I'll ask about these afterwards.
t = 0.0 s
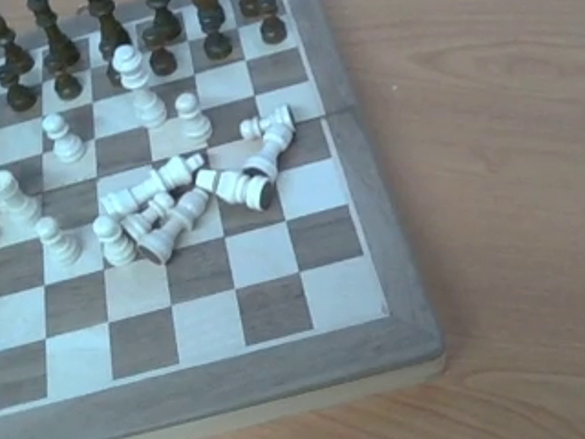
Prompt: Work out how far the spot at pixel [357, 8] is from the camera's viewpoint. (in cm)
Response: 46.2 cm

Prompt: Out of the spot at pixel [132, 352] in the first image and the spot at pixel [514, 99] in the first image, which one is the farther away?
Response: The spot at pixel [514, 99] in the first image

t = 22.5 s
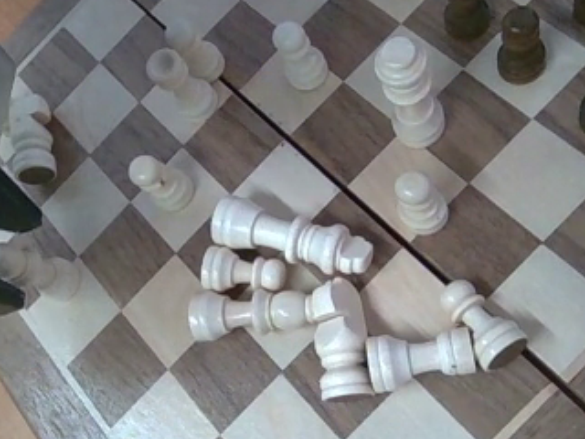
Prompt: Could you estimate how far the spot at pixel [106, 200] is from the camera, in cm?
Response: 28.1 cm

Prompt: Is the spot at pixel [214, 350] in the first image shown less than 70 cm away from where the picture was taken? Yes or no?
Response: Yes

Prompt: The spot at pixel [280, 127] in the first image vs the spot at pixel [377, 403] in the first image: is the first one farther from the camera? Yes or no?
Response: Yes

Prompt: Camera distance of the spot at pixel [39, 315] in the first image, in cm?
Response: 33.7 cm

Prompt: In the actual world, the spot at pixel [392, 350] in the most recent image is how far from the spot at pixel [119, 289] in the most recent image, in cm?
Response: 10.9 cm

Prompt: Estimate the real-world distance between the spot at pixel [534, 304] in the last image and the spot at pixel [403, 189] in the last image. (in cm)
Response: 5.4 cm

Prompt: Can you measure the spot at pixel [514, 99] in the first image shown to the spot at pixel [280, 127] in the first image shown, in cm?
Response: 13.4 cm

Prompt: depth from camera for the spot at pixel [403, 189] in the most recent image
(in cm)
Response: 21.5 cm

